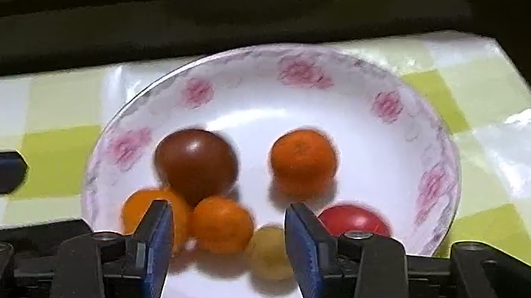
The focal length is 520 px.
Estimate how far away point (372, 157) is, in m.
0.264
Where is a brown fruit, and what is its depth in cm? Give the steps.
Position in the image: (194, 161)
Edge pixels: (160, 178), (232, 149)
Apparent size = √((232 - 160)² + (178 - 149)²) = 78 px
True size ≈ 3.7 cm
Depth = focal length × true size / apparent size = 520 × 3.7 / 78 = 24.7 cm
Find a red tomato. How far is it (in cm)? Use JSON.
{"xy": [341, 218], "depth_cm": 21.0}
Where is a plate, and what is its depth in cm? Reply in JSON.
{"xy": [400, 168], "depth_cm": 25.0}
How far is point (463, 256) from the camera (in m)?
0.084
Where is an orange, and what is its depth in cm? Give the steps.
Position in the image: (221, 224)
Edge pixels: (190, 224), (254, 224)
Apparent size = 254 - 190 = 64 px
True size ≈ 2.8 cm
Depth = focal length × true size / apparent size = 520 × 2.8 / 64 = 22.8 cm
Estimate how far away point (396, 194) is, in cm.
24.1
